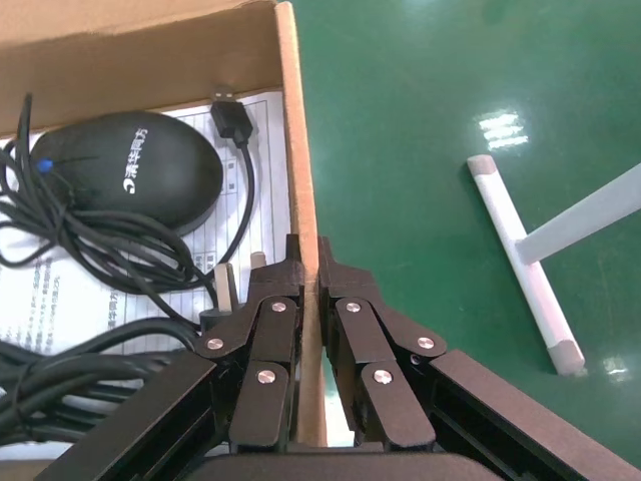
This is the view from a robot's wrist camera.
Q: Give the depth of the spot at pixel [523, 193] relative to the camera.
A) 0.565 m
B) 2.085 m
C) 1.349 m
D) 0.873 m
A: D
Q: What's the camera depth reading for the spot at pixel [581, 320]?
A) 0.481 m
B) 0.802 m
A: B
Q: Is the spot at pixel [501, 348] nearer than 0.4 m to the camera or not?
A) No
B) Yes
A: A
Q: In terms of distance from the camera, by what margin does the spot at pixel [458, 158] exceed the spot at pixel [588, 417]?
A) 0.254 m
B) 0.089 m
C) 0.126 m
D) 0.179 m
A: C
